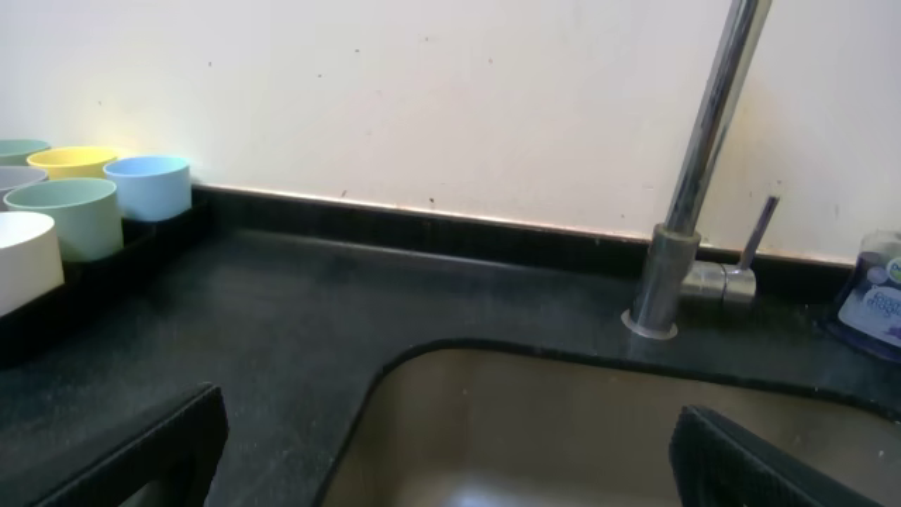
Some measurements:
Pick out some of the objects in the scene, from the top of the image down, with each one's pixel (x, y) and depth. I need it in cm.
- yellow cup: [80, 161], 49.1 cm
- blue cup: [151, 189], 44.2 cm
- green cup: [85, 211], 37.1 cm
- white cup: [30, 258], 31.4 cm
- metal faucet: [670, 272], 37.3 cm
- black tray: [30, 330], 32.0 cm
- metal sink: [451, 427], 40.1 cm

